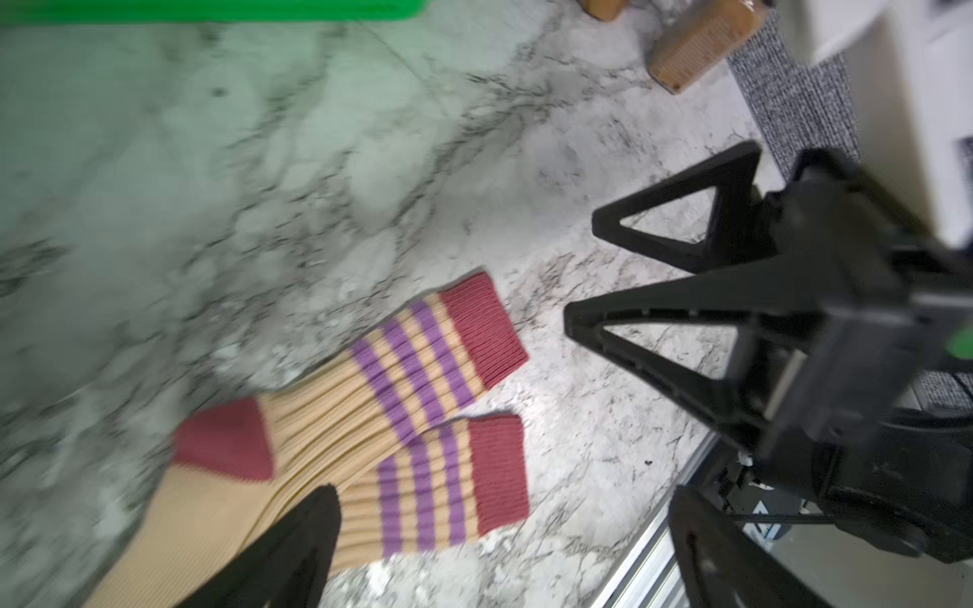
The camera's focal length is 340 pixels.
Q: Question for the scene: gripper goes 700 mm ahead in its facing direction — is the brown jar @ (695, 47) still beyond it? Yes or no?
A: No.
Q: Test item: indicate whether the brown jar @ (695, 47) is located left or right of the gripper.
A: right
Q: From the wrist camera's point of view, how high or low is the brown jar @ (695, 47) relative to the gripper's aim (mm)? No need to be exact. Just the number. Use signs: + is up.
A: 144
